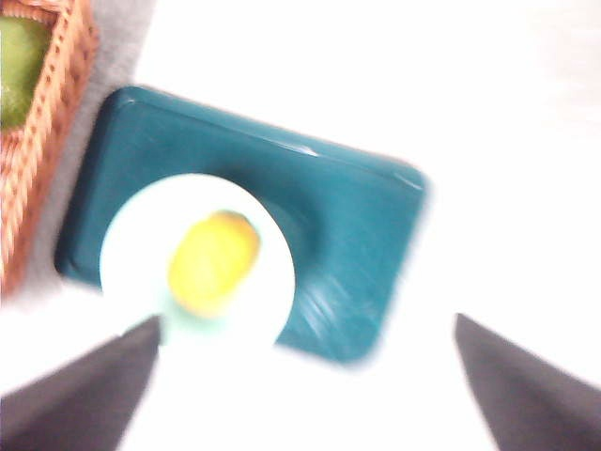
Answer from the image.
Question: How much left-right adjustment before the fingers are lined up with the green fruit? Answer in centimeters. Tell me briefly.
Answer: That's 18.6 centimetres to the left.

Question: Quick one: depth of the green fruit? Answer in centimeters. Tell me briefly.
Answer: Close to 27.7 centimetres.

